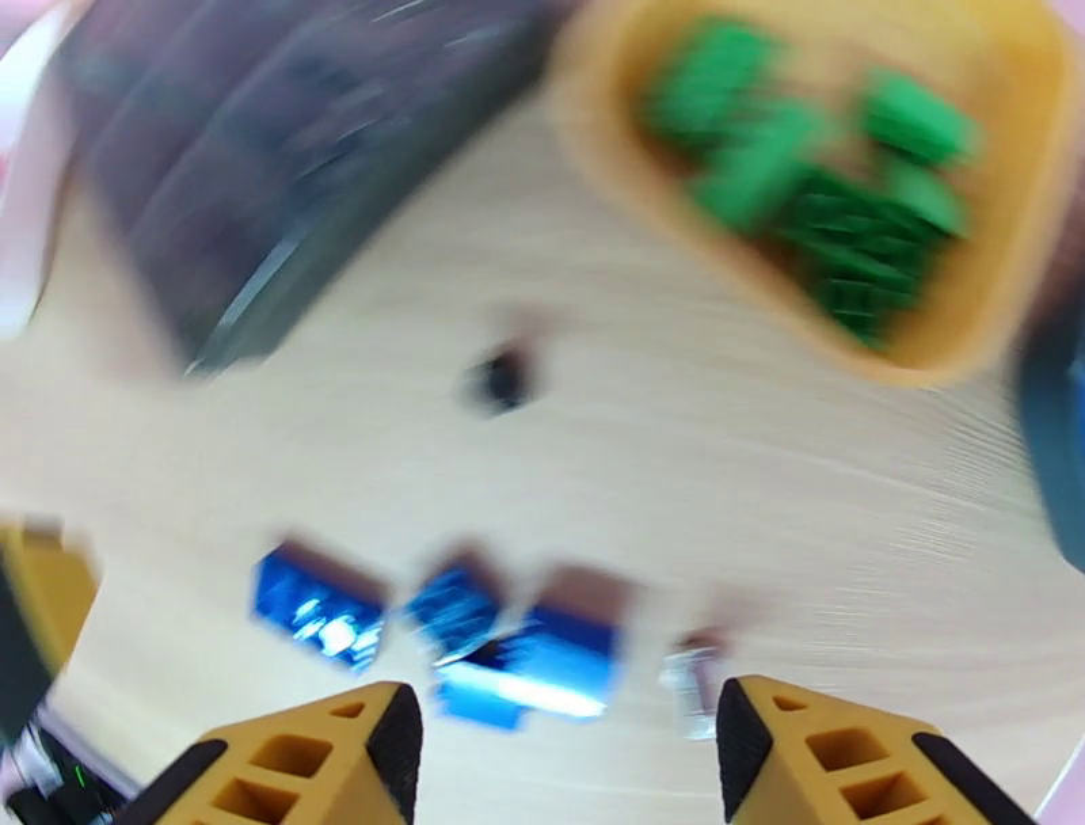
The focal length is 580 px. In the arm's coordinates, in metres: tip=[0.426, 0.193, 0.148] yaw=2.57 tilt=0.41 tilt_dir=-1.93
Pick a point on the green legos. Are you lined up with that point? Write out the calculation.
Green legos: at (800, 163)
Where the gripper would land: (597, 522)
Offset right in the image ≈ 0.074 m
Offset up in the image ≈ 0.134 m
Image right, in the arm's axes = (cos(yaw), sin(yaw)) = (cos(2.57), sin(2.57)) = (-0.841, 0.541)
Image up, in the arm's axes = (-sin(yaw), cos(yaw)) = (-0.541, -0.841)
Move = offset right × image right + offset up × image up = 0.074 × (-0.841, 0.541) + 0.134 × (-0.541, -0.841) = (-0.135, -0.073) m
Target = tip + move = (0.426, 0.193) + (-0.135, -0.073) = (0.291, 0.120) m
Distance to move = √((-0.135)² + (-0.073)²) = 0.153 m
Lined up (within 0.02 m)? 0.153 ≥ 0.02, so no
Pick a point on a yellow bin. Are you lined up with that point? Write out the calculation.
Yellow bin: at (936, 356)
Where the gripper would land: (597, 522)
Offset right in the image ≈ 0.112 m
Offset up in the image ≈ 0.066 m
Image right, in the arm's axes = (cos(yaw), sin(yaw)) = (cos(2.57), sin(2.57)) = (-0.841, 0.541)
Image up, in the arm's axes = (-sin(yaw), cos(yaw)) = (-0.541, -0.841)
Move = offset right × image right + offset up × image up = 0.112 × (-0.841, 0.541) + 0.066 × (-0.541, -0.841) = (-0.130, 0.005) m
Target = tip + move = (0.426, 0.193) + (-0.130, 0.005) = (0.296, 0.198) m
Distance to move = √((-0.130)² + 0.005²) = 0.130 m
Lined up (within 0.02 m)? 0.130 ≥ 0.02, so no
